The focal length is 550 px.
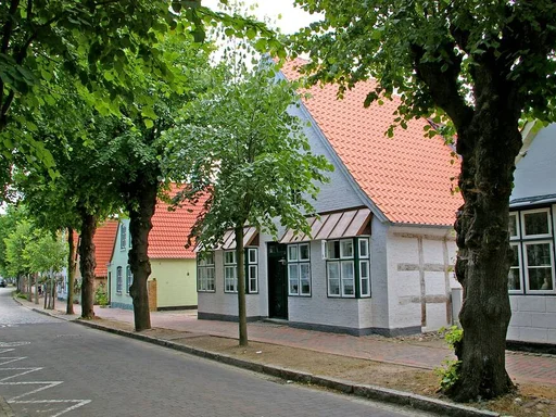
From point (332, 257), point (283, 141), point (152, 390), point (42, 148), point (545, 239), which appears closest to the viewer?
point (42, 148)

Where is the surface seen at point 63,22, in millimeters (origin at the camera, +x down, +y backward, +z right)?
(-1758, -5219, -2023)

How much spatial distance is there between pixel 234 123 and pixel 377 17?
18.4ft

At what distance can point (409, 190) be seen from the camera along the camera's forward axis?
665 inches

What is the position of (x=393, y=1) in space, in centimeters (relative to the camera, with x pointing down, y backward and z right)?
(-291, -765, 163)

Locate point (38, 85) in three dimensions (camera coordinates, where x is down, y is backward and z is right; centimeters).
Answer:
(-125, -563, -243)

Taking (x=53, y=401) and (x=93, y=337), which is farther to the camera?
(x=93, y=337)

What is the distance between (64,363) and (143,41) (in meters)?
8.74

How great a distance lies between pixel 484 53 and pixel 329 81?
2799 mm

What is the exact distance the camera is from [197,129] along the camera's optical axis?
1342cm

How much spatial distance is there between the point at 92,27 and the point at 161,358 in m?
9.52

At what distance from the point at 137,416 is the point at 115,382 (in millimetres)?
2699

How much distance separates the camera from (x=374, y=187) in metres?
16.2

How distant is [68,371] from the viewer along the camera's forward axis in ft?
37.4

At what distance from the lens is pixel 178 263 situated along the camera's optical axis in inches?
1186

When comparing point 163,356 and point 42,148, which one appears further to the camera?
point 163,356

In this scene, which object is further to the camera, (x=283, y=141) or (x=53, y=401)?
(x=283, y=141)

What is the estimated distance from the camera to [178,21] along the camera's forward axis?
6.30 meters

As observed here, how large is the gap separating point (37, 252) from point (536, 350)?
3031 cm

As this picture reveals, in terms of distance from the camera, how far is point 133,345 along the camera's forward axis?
15.9 m

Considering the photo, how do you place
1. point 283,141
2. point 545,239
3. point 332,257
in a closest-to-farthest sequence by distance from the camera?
point 545,239 < point 283,141 < point 332,257

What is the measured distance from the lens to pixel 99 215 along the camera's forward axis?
25.0 m

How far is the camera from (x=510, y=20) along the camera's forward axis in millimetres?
6724
